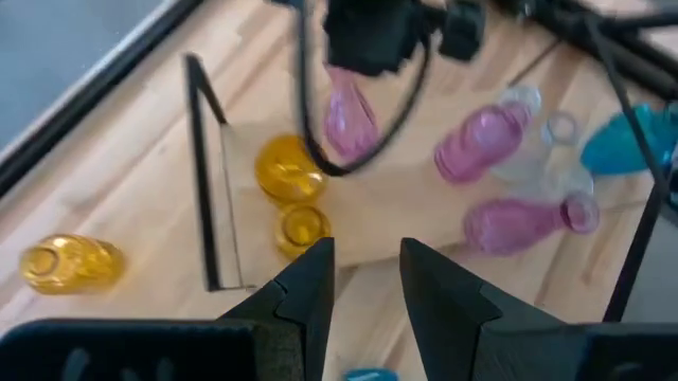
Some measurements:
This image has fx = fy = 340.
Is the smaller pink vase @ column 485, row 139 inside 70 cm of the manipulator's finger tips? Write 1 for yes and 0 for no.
1

